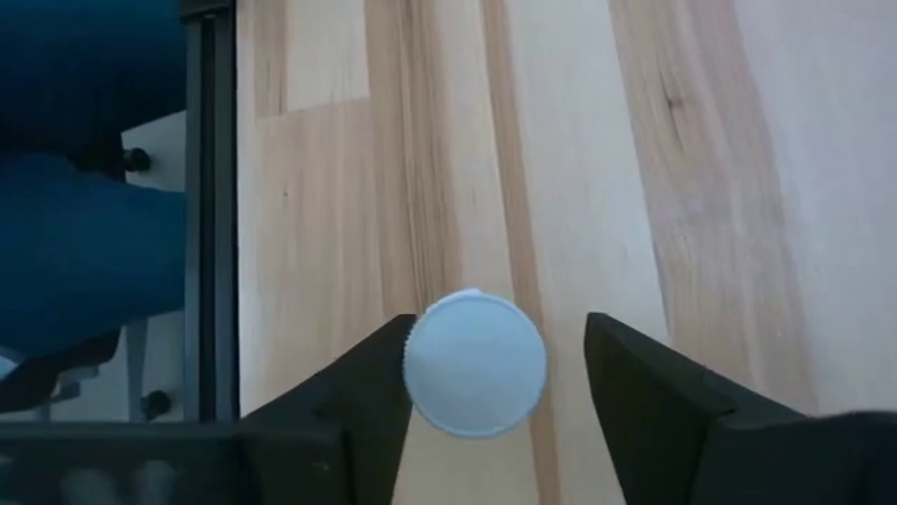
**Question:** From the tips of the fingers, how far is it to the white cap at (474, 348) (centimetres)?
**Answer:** 2.9 centimetres.

